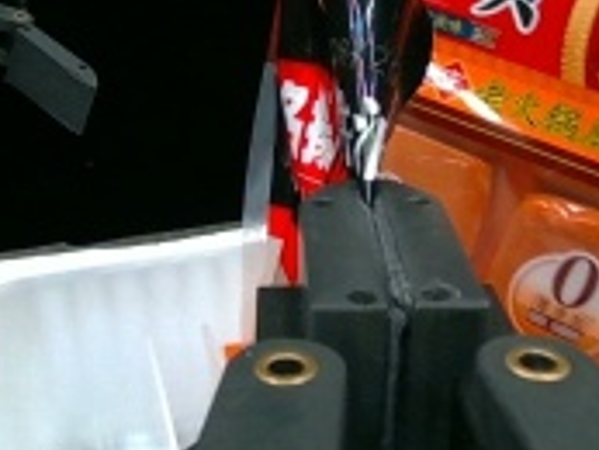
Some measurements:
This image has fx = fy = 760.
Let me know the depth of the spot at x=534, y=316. The depth is 25.0 cm.
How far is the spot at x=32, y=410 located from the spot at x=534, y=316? I'd say 19.9 cm.
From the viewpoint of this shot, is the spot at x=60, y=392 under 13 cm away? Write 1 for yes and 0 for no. 0
